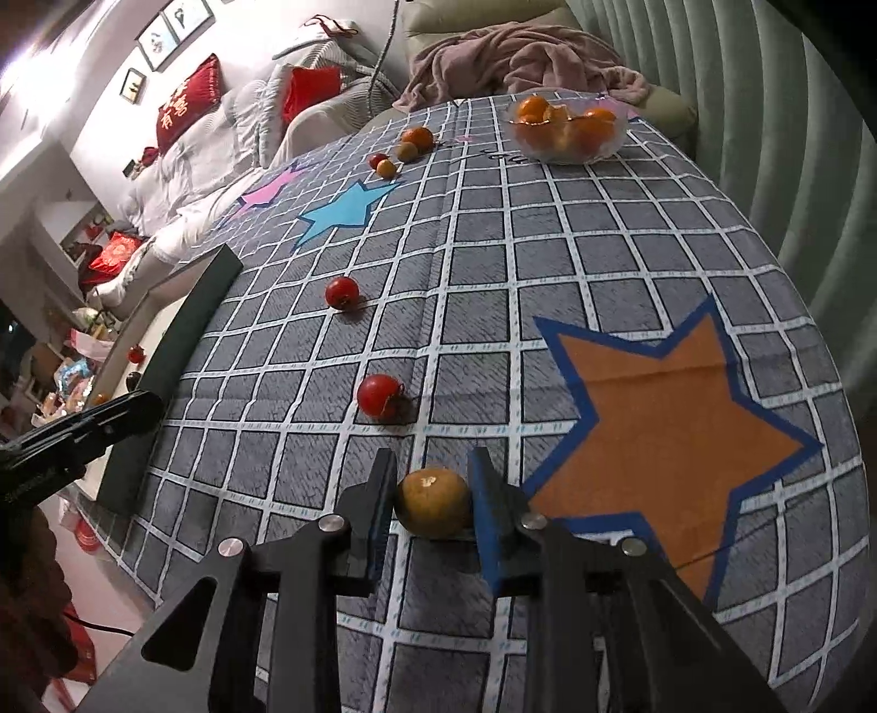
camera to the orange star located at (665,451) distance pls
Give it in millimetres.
106 mm
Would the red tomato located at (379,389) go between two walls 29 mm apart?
yes
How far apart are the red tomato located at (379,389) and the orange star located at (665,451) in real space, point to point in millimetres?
122 mm
